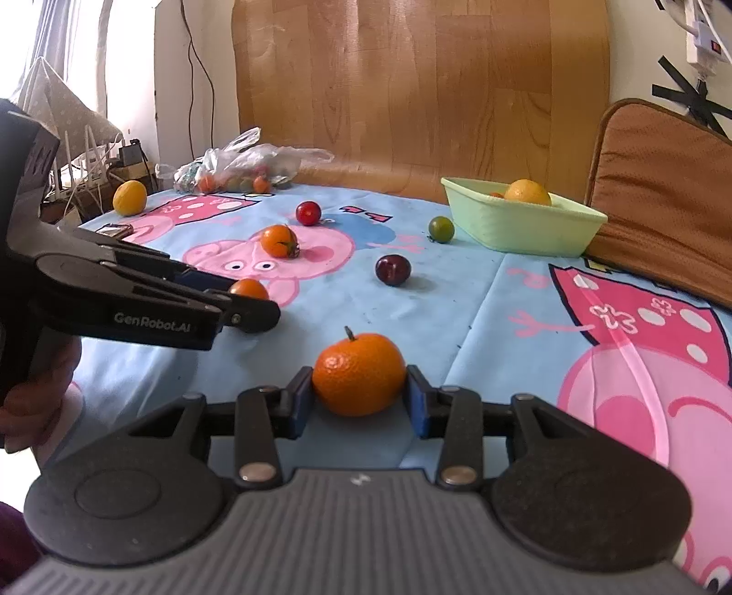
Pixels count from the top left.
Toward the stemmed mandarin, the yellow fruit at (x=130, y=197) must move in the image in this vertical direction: down.
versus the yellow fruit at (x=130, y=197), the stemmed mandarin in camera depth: closer
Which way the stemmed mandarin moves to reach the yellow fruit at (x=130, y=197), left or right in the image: left.
